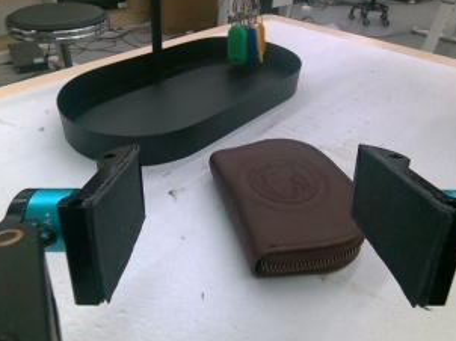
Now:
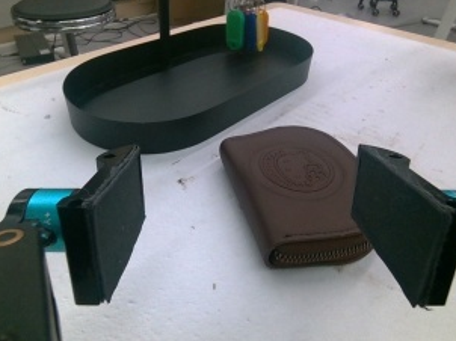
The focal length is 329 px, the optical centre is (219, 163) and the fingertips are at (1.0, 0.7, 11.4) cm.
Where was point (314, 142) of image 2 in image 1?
[301, 154]
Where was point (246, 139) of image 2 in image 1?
[235, 152]
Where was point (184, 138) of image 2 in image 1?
[176, 150]
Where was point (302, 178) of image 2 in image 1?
[288, 190]
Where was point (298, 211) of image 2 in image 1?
[284, 222]
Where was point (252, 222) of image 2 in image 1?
[240, 233]
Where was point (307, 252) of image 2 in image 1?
[291, 262]
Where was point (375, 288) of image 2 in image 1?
[357, 296]
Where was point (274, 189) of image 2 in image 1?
[260, 201]
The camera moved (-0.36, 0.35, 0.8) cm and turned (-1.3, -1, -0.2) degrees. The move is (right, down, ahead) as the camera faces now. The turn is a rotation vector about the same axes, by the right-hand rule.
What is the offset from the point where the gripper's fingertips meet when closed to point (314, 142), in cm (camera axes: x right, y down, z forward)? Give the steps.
In image 1: (301, 154)
Lens distortion: small
With the camera's turn undone = (301, 154) rotated by (1.3, 1, 0.2) degrees = (307, 147)
Parallax in x = 307 − 314 = -7 px, too small to triangulate
Depth by eye ≈ 23.9 cm
Right of the camera = (x − centre x) × depth / focal length = (314 − 219) × 23.9 / 329 = 6.9 cm
Down from the camera = (y − centre y) × depth / focal length = (142 − 163) × 23.9 / 329 = -1.5 cm
Offset = (right, down, depth) − fingertips = (6.9, -1.5, 23.9) − (1.0, 0.7, 11.4) = (5.9, -2.2, 12.5) cm
Between the fingers? no
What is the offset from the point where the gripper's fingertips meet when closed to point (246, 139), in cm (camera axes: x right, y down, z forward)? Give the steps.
In image 1: (235, 152)
Lens distortion: small
With the camera's turn undone = (235, 152) rotated by (1.3, 1, 0.2) degrees = (241, 145)
Parallax in y = 145 − 139 = 6 px, too small to triangulate
Depth by eye ≈ 24.2 cm
Right of the camera = (x − centre x) × depth / focal length = (246 − 219) × 24.2 / 329 = 2.0 cm
Down from the camera = (y − centre y) × depth / focal length = (139 − 163) × 24.2 / 329 = -1.8 cm
Offset = (right, down, depth) − fingertips = (2.0, -1.8, 24.2) − (1.0, 0.7, 11.4) = (1.0, -2.5, 12.8) cm
Between the fingers? no
